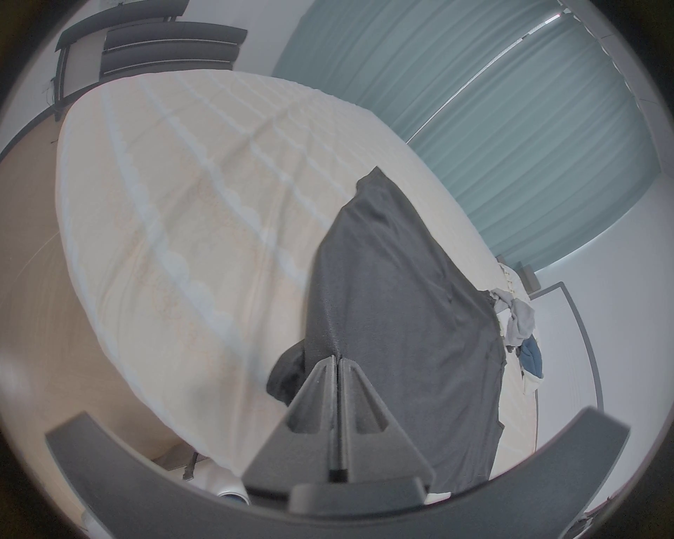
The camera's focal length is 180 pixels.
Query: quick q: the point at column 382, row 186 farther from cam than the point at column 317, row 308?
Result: Yes.
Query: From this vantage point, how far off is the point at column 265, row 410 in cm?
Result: 9.5 cm.
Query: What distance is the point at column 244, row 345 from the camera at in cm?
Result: 10.9 cm.
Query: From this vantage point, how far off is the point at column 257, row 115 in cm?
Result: 23.2 cm.
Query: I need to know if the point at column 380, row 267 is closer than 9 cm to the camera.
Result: No.
